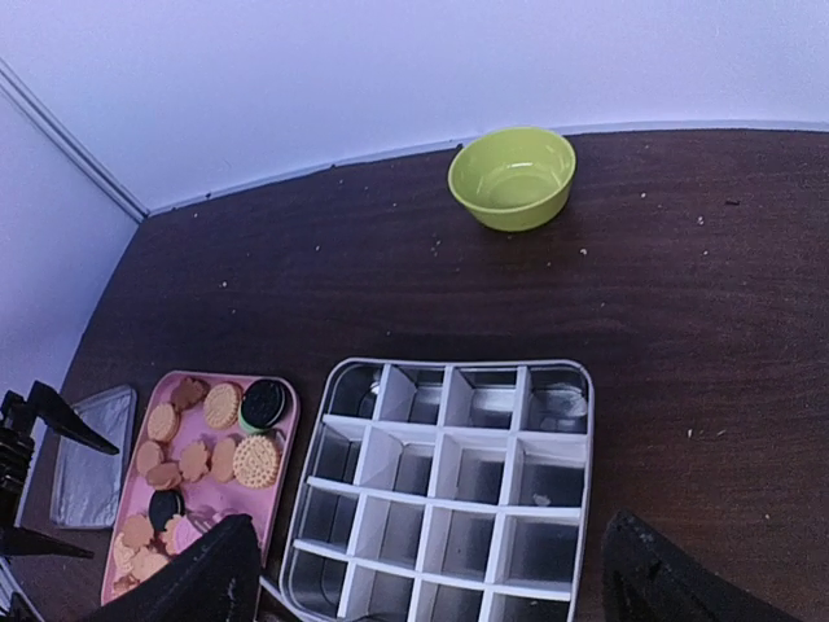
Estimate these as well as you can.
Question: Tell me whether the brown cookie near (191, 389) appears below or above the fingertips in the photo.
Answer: above

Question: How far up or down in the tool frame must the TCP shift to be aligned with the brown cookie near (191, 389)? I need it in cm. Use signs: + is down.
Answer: 15.9

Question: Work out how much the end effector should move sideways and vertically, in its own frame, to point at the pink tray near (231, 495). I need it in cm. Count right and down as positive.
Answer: [-17.2, 20.5]

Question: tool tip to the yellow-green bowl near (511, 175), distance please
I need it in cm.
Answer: 37.4

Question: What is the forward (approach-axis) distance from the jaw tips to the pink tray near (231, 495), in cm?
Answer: 18.5

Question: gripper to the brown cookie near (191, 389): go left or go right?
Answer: left

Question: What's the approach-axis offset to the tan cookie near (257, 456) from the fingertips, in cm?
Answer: 19.6

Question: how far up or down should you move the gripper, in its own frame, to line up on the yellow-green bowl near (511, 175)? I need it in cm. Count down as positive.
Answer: -4.1

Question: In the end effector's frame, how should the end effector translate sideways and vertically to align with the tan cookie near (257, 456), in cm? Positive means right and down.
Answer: [-14.0, 16.3]

